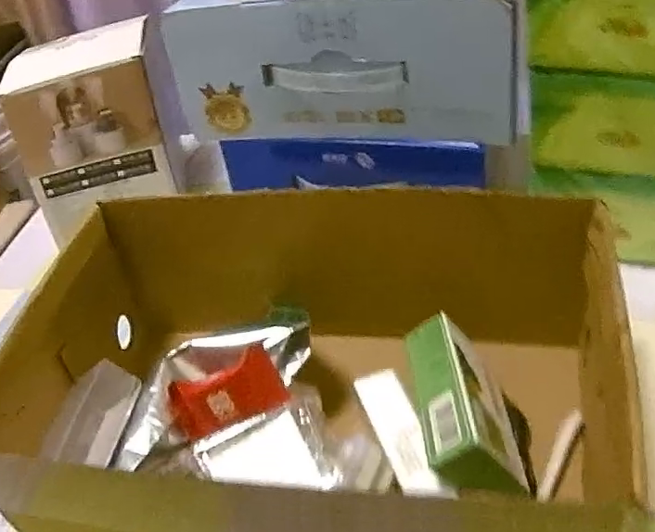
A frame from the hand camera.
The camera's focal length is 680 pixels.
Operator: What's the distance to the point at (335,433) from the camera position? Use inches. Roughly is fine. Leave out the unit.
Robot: 17
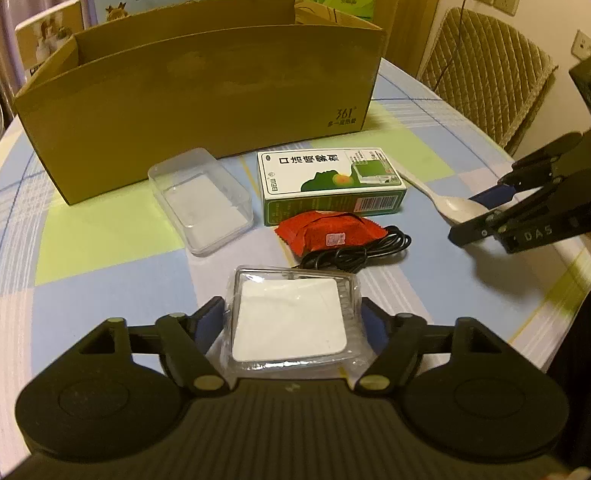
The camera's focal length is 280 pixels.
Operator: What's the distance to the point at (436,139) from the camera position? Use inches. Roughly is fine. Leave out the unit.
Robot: 13
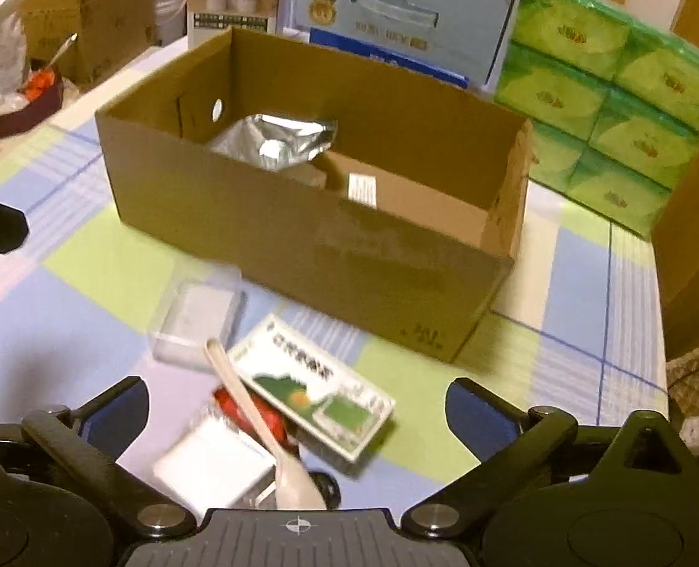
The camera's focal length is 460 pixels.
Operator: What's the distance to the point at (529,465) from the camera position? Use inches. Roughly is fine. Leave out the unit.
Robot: 3
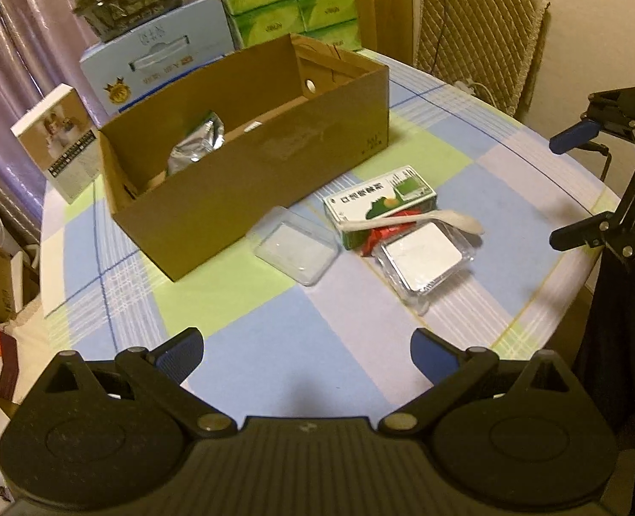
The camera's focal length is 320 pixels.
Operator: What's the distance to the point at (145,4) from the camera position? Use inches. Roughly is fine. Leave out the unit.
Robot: 13
